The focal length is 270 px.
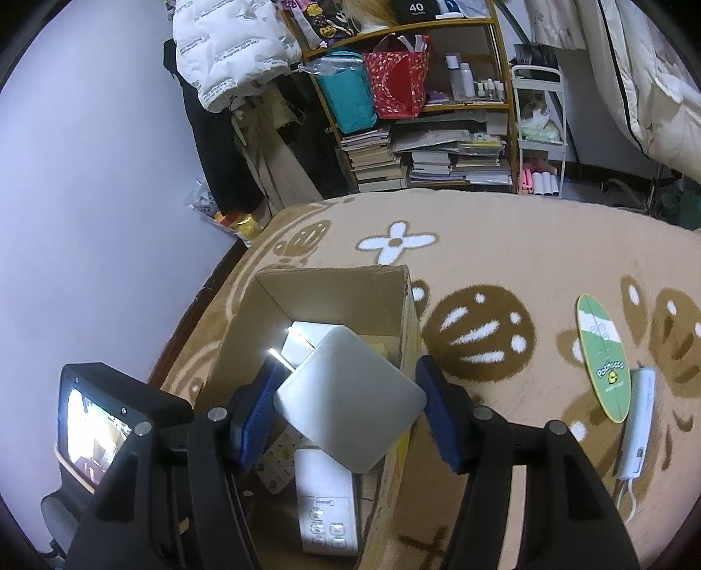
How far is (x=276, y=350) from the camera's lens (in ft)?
0.877

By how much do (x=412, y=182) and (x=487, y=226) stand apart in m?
0.776

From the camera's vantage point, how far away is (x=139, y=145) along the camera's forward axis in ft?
2.377

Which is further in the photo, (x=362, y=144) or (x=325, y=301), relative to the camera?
(x=362, y=144)

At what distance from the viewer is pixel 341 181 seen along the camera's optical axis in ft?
3.736

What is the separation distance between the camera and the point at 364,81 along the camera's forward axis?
70.7 cm

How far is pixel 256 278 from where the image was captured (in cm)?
24.3

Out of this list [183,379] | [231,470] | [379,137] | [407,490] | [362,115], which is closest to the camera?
[231,470]

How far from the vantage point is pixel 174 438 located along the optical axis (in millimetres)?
63

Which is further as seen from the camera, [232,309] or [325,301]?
[232,309]

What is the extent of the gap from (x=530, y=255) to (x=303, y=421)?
0.325m

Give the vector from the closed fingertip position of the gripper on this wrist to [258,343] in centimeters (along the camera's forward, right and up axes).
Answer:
(11.5, -8.9, -1.4)

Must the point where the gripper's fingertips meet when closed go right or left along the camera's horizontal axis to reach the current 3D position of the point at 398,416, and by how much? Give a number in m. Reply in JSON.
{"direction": "right", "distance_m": 0.018}

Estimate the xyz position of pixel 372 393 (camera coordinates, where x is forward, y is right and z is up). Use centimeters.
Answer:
(10.0, 0.8, -4.0)

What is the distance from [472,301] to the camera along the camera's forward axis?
0.909ft

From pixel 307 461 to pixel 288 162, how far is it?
1.048 meters

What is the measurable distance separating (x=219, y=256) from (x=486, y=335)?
1.265 m

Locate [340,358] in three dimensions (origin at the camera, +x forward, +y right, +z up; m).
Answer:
(0.105, -0.004, -0.027)

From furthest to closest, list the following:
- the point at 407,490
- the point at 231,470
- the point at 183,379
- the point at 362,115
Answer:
the point at 362,115, the point at 183,379, the point at 407,490, the point at 231,470

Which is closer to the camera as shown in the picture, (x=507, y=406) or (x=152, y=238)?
(x=507, y=406)

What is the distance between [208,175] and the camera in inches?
35.20

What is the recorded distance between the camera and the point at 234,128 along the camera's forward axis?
80.4 centimetres

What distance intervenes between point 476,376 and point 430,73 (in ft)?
3.476

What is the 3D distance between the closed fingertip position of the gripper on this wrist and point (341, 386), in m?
0.028

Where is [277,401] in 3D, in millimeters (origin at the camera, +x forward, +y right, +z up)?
(98, -29, -44)

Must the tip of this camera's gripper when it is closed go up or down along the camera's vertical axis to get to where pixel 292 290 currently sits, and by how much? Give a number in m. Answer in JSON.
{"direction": "up", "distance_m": 0.037}

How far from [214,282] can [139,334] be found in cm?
45.6
